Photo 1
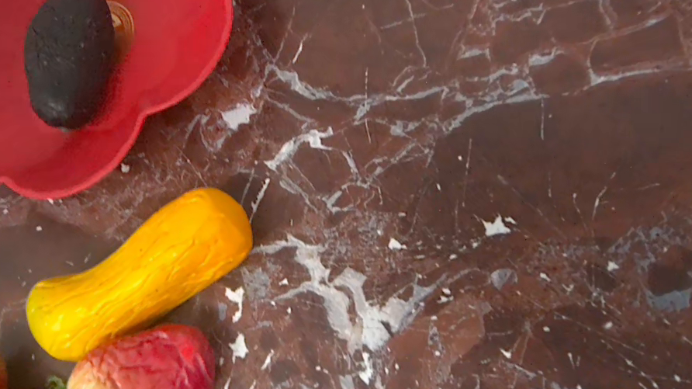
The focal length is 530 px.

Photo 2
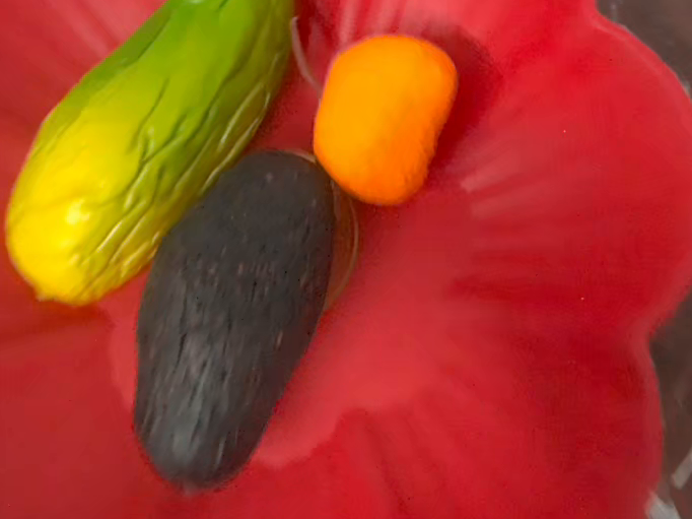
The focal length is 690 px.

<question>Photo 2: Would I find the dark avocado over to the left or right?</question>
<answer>left</answer>
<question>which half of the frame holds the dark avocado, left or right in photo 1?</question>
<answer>left</answer>
